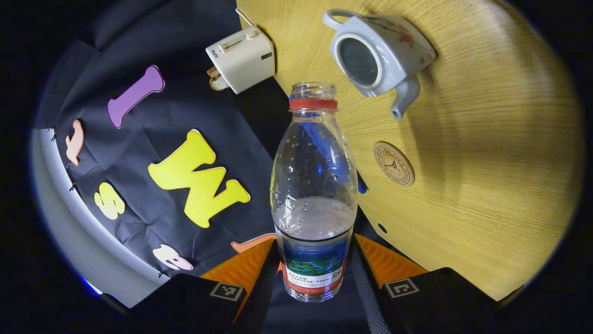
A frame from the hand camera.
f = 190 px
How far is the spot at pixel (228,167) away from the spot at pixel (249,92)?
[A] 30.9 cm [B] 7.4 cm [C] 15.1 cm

A

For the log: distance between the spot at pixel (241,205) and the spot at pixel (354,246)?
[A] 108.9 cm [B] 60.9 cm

B

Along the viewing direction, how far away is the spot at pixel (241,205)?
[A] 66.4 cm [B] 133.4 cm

A

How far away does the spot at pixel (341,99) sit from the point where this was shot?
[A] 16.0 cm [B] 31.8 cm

B

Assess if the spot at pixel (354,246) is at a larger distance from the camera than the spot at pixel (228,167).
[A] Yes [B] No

B

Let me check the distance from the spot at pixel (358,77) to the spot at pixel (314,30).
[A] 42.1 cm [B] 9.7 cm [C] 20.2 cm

C

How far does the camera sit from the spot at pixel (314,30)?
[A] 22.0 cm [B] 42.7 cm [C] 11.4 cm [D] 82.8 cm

A

